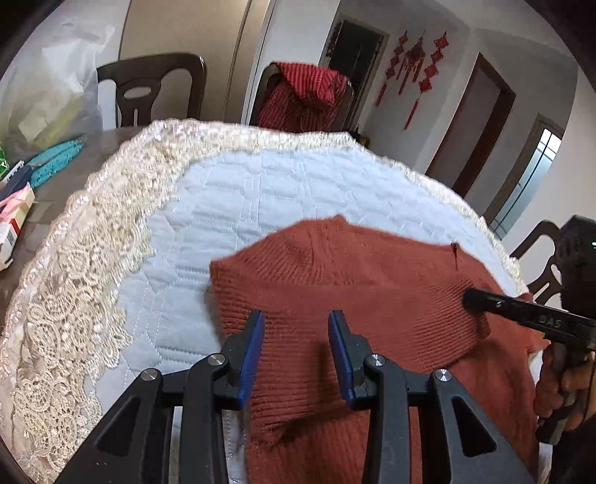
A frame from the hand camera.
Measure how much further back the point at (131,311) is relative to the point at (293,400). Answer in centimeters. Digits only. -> 2.0
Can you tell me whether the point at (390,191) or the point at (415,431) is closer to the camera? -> point at (415,431)
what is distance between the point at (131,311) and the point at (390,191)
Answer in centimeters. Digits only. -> 36.8
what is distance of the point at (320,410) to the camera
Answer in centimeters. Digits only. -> 9.8
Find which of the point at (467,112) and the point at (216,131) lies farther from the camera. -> point at (467,112)
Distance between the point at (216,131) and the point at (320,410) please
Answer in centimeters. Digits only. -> 43.2
